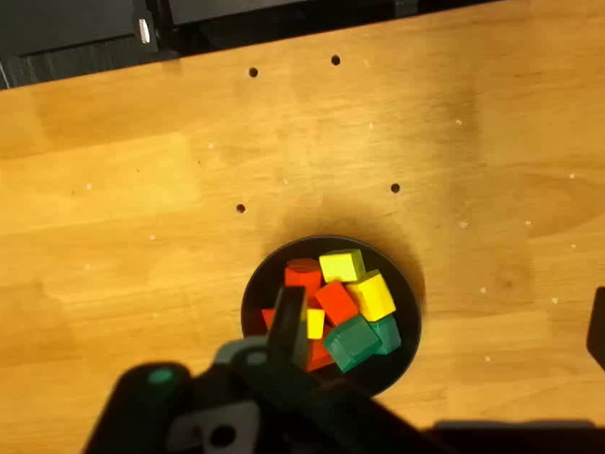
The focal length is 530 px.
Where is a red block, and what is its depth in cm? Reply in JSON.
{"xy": [336, 302], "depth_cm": 51.3}
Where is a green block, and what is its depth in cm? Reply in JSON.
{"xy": [352, 342], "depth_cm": 51.7}
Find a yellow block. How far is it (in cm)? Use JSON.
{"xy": [368, 292], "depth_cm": 50.4}
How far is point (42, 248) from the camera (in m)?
0.578
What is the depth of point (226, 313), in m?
0.577
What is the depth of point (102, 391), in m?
0.622
